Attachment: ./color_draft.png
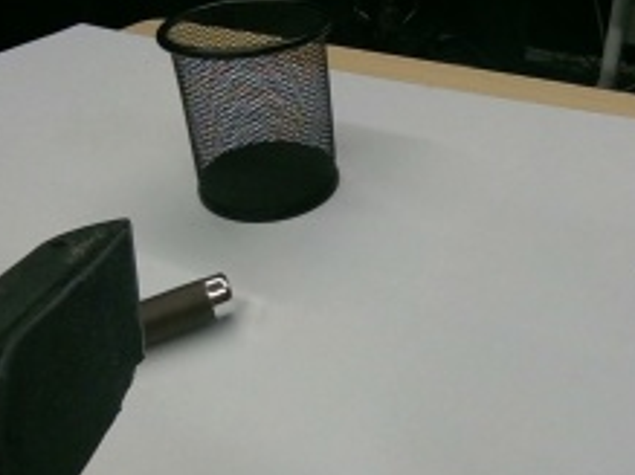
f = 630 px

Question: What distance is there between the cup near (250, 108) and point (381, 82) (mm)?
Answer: 204 mm.

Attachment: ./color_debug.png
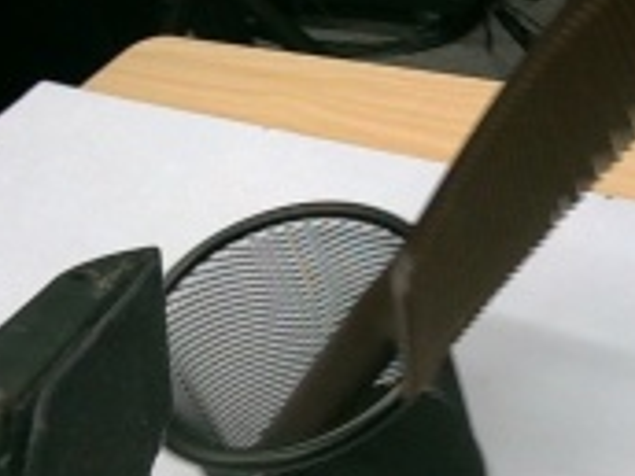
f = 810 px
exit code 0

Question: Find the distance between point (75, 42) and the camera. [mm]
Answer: 1537 mm.

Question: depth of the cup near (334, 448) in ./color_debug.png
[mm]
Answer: 183 mm.

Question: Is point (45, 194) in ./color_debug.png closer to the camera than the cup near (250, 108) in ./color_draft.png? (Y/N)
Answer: N.

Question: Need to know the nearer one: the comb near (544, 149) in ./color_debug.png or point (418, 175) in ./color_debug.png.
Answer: The comb near (544, 149) in ./color_debug.png.

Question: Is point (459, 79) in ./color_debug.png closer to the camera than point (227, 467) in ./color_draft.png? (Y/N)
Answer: N.

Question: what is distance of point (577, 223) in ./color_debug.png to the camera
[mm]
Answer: 341 mm.

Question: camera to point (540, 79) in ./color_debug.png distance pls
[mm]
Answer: 162 mm.

